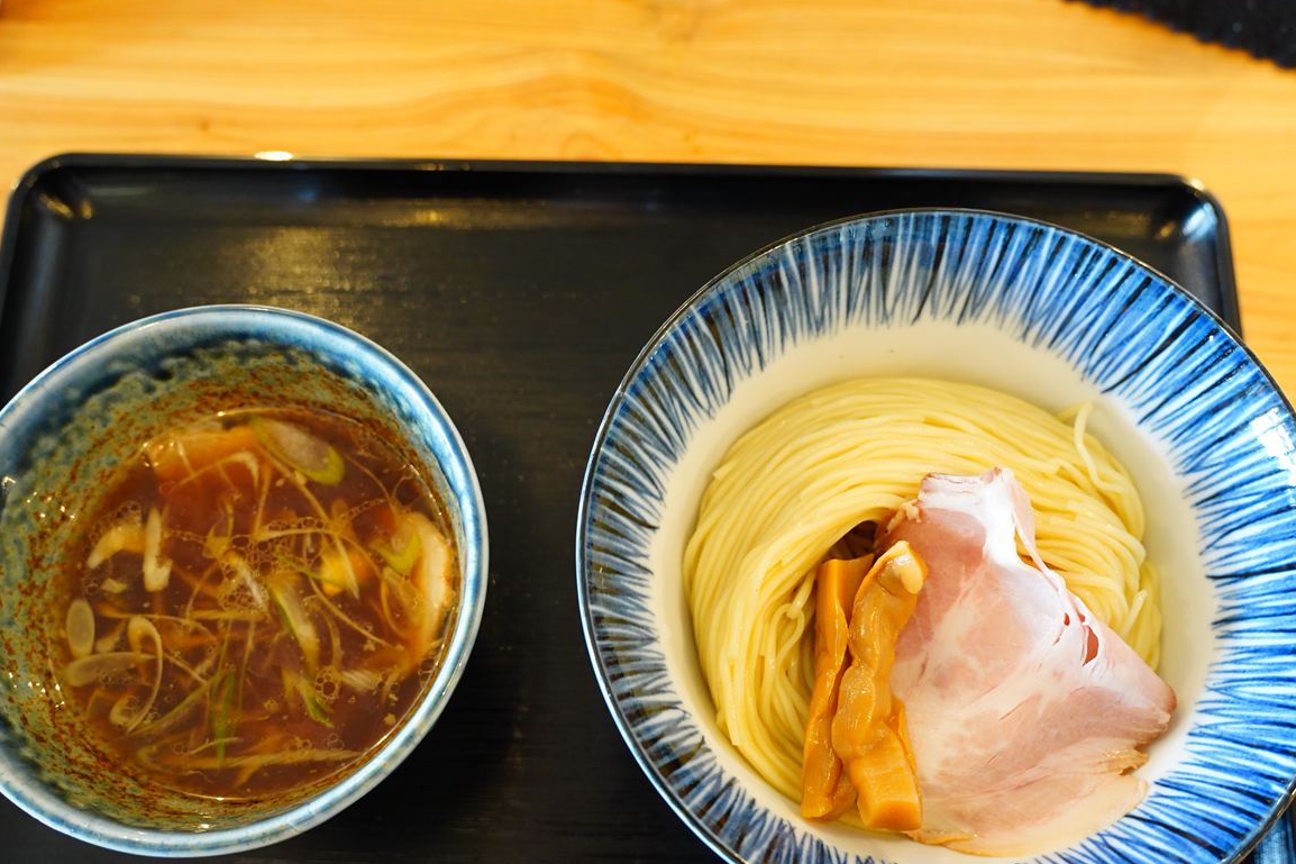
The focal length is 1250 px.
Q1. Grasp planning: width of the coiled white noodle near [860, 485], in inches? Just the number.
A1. 5.0

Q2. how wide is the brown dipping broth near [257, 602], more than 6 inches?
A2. No.

